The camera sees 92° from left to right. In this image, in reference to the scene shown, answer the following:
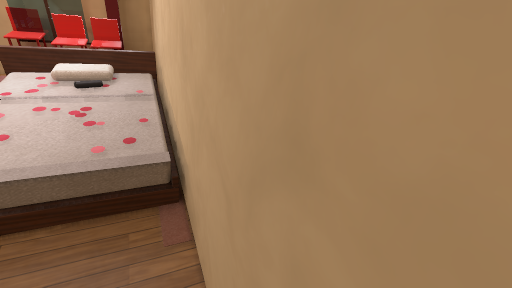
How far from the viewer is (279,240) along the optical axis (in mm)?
558

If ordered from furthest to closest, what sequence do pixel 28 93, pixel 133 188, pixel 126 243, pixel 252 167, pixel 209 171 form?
1. pixel 28 93
2. pixel 133 188
3. pixel 126 243
4. pixel 209 171
5. pixel 252 167

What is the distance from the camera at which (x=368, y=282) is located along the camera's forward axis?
1.077 feet

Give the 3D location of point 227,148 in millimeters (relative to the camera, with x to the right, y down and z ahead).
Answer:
(-97, 15, 855)

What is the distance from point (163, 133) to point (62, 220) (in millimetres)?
986

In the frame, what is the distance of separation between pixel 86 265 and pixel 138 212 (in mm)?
488

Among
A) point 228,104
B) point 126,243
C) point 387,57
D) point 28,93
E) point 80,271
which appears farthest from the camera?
point 28,93

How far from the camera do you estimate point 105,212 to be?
6.313 ft

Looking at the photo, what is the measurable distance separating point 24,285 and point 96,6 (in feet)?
12.72

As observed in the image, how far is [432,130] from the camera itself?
0.23m

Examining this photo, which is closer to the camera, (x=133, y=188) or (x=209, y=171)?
(x=209, y=171)

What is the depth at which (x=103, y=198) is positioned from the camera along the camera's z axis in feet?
6.12

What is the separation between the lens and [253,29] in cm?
57.0

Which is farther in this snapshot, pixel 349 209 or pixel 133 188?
pixel 133 188

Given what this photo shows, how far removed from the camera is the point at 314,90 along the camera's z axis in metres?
0.39

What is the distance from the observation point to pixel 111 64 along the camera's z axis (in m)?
3.35

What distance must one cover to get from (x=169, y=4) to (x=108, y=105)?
1308 millimetres

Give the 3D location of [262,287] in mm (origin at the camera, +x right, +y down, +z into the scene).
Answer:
(18, 393, 685)

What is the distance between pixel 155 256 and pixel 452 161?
190.5 centimetres

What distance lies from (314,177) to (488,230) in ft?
0.76

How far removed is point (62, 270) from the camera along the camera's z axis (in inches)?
62.00

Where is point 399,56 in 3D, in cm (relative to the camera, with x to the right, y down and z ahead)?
(14.8, -9.0, 25.8)

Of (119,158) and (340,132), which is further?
(119,158)
